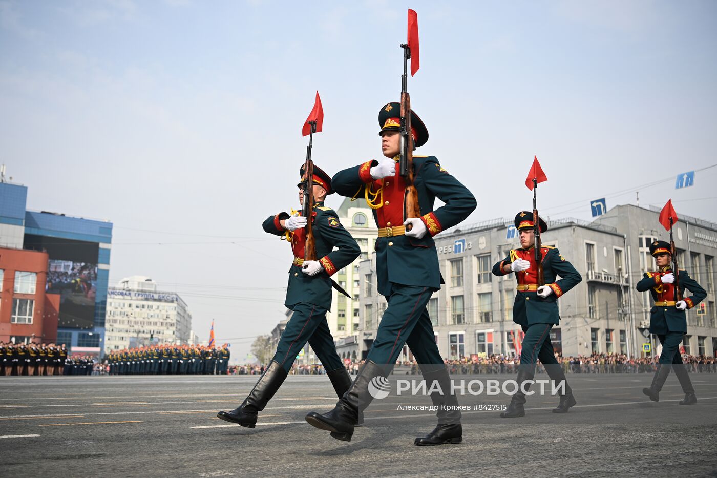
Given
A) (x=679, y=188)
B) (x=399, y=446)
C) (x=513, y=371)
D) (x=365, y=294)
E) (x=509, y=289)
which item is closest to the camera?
(x=399, y=446)

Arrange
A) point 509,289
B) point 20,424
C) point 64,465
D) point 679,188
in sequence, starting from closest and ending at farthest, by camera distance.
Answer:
point 64,465, point 20,424, point 679,188, point 509,289

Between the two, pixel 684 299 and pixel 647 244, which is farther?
pixel 647 244

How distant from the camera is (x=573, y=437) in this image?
495cm

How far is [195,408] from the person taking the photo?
8023 mm

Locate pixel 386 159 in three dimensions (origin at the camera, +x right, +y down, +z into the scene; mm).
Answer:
(205, -572, 4645)

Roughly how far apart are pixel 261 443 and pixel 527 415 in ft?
12.3

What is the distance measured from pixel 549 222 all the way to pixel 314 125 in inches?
2108

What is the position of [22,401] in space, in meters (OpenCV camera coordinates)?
(-4.83, 2.33, 9.26)

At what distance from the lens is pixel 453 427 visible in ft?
15.1

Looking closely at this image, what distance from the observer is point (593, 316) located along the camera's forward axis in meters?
52.7

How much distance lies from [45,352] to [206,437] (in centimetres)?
3139

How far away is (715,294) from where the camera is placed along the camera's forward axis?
213 ft

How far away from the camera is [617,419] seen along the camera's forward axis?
21.1ft

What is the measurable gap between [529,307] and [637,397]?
4365mm

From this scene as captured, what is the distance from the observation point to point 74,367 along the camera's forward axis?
3828 centimetres

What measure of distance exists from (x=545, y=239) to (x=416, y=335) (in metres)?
52.3

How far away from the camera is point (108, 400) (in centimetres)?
941

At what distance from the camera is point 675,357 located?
9477 millimetres

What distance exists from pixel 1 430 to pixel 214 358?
3109 cm

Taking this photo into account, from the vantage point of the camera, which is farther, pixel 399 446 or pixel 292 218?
pixel 292 218

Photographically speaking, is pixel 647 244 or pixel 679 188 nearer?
pixel 679 188

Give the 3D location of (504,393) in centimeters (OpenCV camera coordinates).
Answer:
(270, 286, 1196)
